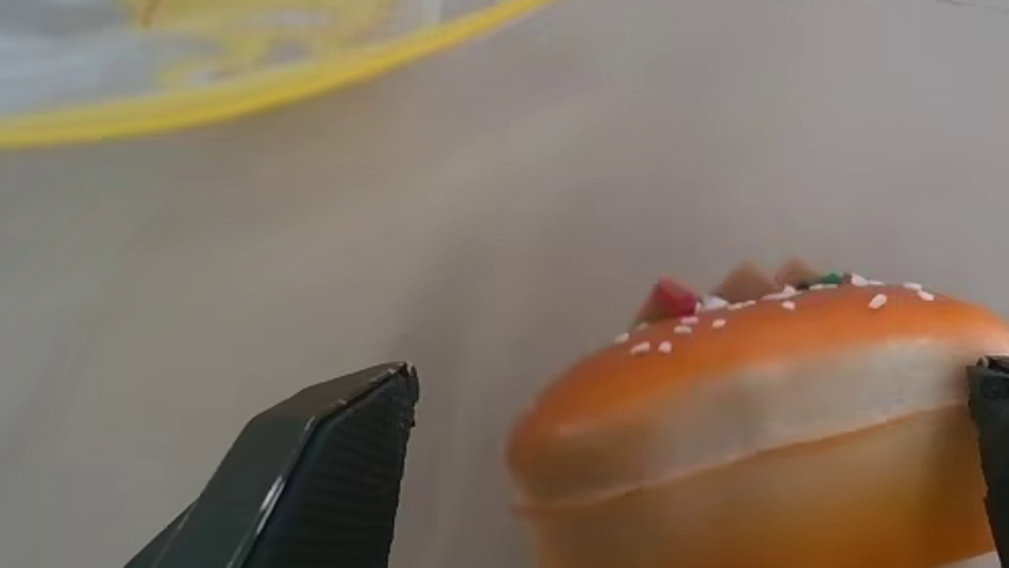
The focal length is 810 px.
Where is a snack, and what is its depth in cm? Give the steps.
Pixel: (754, 462)
Endpoints: (532, 523), (964, 392)
Size in the image = √((964 − 532)² + (523 − 392)²) = 451 px
Real size ≈ 5.3 cm
Distance = focal length × real size ÷ size in the image = 810 × 5.3 ÷ 451 = 9.5 cm
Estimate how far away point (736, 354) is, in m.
0.091
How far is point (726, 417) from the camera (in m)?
0.088
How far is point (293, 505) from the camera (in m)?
0.065
